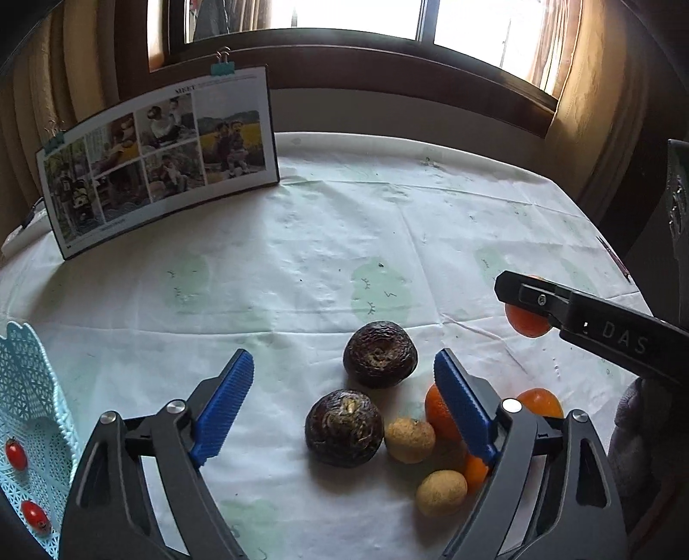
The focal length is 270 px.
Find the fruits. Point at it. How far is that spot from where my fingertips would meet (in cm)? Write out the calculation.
Where the fingertips would meet: at (341, 352), depth ≈ 13.1 cm
Fruits: at (379, 359), depth ≈ 13.9 cm
Forward = object depth - fingertip depth = 13.9 - 13.1 = 0.8 cm
Right of the fingertips ≈ 2.1 cm
Down from the fingertips ≈ 0.7 cm
Distance = √(forward² + right² + down²) = √(0.8² + 2.1² + 0.7²) = 2.4 cm
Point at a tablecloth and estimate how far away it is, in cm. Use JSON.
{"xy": [301, 241], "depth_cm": 22.2}
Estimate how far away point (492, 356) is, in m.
0.17
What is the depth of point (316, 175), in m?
0.30
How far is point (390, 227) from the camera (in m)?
0.24
